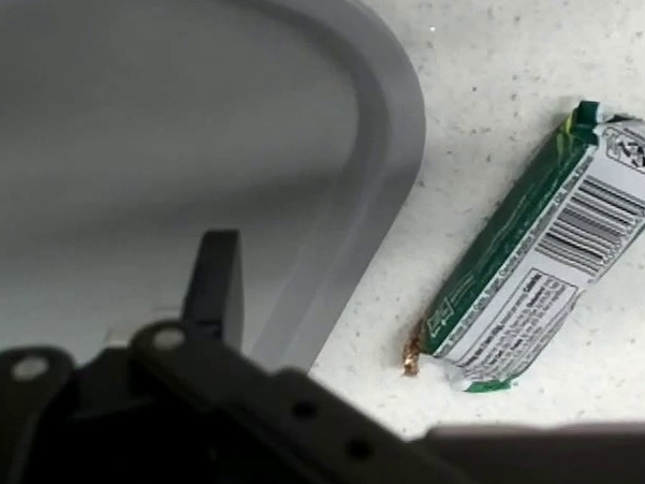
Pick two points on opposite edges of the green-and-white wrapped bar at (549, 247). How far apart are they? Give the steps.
Real size ~ 4.1 cm
Opposite edges: (499, 204), (591, 283)
Apparent size = sqrt((591 - 499)**2 + (283 - 204)**2) = 121 px
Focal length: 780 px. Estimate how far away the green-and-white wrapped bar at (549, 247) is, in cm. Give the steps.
Depth = focal length * real size / apparent size = 780 * 4.1 / 121 = 26.4 cm
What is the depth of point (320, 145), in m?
0.266
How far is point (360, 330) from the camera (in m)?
0.313
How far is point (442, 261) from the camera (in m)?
0.296
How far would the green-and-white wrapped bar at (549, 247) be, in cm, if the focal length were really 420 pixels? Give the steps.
Depth = focal length * real size / apparent size = 420 * 4.1 / 121 = 14.2 cm
